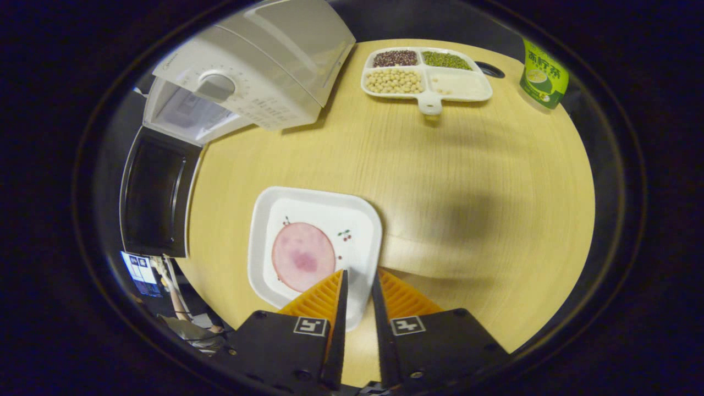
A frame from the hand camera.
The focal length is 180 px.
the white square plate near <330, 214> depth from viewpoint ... 16.0 centimeters
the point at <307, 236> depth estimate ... 16.4 centimeters
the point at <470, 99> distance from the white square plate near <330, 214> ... 20.6 centimeters
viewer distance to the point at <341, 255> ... 15.0 centimeters
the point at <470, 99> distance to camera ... 12.7 centimeters
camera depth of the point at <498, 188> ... 11.8 centimeters
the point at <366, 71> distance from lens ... 16.9 centimeters
